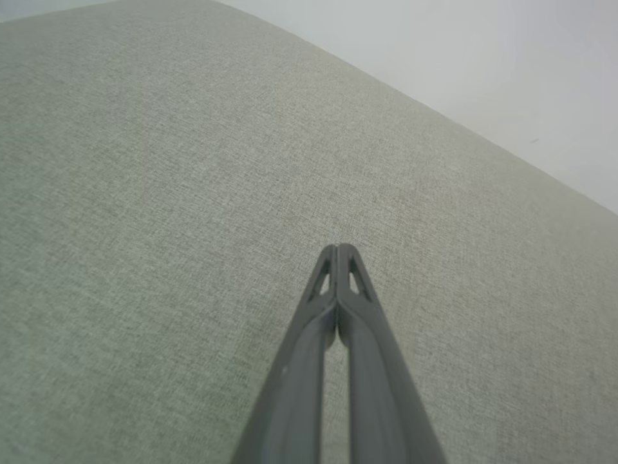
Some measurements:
[request] What's the straight distance from the surface at (288, 160) over to the surface at (556, 352)?
[reply] 0.216 metres
[request] what depth is the surface at (556, 352) at
[reply] 0.182 metres
[request] How far off is the surface at (138, 18) from whoever took this picture?
[reply] 0.302 metres
[request] Which one is closer up, the surface at (267, 202) or the surface at (109, 288)?
[reply] the surface at (109, 288)
[request] Using depth, how far is the surface at (338, 211) from the surface at (138, 18)?
[reply] 0.276 metres
[request] From where this photo was taken, how far away is the surface at (570, 54)?
[reply] 0.454 metres
[request] Guess how far the surface at (288, 160) is from the lens.
[reply] 0.215 metres
